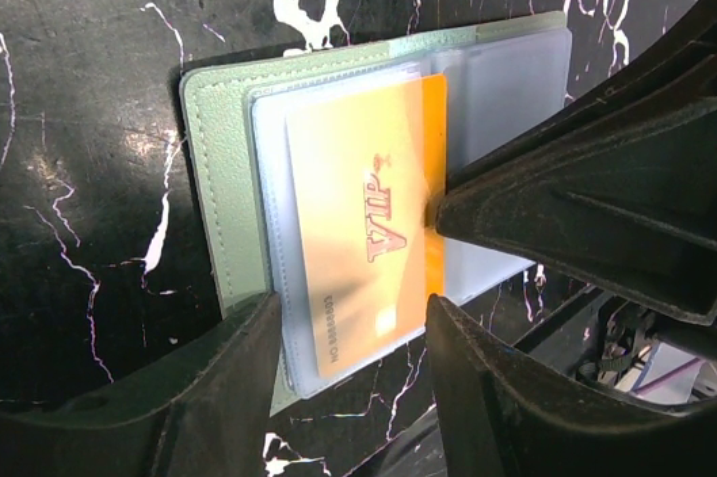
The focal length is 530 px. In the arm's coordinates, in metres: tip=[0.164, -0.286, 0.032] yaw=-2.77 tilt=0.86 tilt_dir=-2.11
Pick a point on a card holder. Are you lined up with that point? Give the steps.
Card holder: at (218, 171)
Spot straight below the gripper: (323, 292)
Gap right in the picture ≈ -0.027 m
Gap up in the picture ≈ 0.041 m
Picture right, in the arm's axes = (cos(yaw), sin(yaw)) = (cos(-2.77), sin(-2.77)) = (-0.932, -0.363)
Picture up, in the arm's axes = (-sin(yaw), cos(yaw)) = (0.363, -0.932)
Move = gap right * picture right + gap up * picture up = -0.027 * (-0.932, -0.363) + 0.041 * (0.363, -0.932) = (0.040, -0.028) m
Target = tip + move = (0.164, -0.286) + (0.040, -0.028) = (0.204, -0.314) m
Distance to move = sqrt(0.040^2 + (-0.028)^2) = 0.049 m
Lined up (within 0.02 m)? 0.049 >= 0.02, so no
